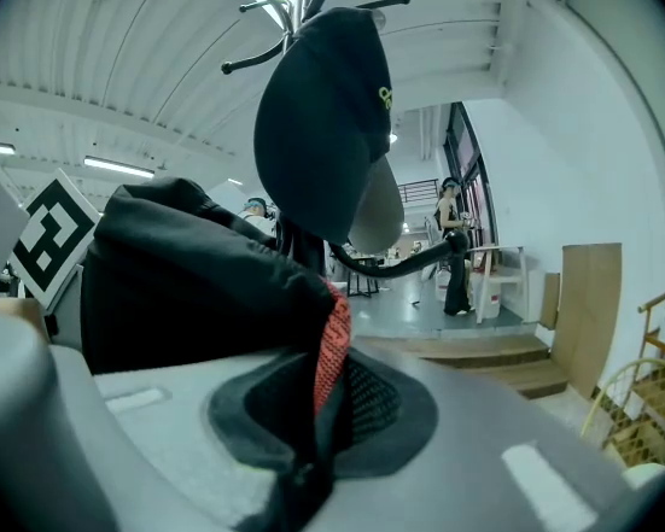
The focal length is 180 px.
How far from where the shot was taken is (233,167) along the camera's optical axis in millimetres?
2584

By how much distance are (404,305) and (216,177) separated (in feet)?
12.956

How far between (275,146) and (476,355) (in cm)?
180.0

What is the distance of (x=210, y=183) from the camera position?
9.852ft

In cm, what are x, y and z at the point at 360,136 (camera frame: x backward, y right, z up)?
(-10.0, 1.9, 8.3)

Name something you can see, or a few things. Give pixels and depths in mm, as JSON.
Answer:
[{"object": "dark cap", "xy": [321, 124], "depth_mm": 85}]

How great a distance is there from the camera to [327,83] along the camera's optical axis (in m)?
0.075

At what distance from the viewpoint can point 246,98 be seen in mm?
1383

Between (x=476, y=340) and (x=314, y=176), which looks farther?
(x=476, y=340)

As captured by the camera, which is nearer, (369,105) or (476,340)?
(369,105)

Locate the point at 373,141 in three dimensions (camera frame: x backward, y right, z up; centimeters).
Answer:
(-10.9, 3.0, 8.7)

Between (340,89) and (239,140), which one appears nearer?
(340,89)

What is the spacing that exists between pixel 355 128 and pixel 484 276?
79.63 inches

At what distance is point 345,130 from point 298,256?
9.8 cm

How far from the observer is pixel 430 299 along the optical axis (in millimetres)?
2573

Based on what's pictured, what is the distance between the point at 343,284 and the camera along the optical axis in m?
1.936

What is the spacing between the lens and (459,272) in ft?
5.822

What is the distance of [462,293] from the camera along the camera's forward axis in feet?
6.046
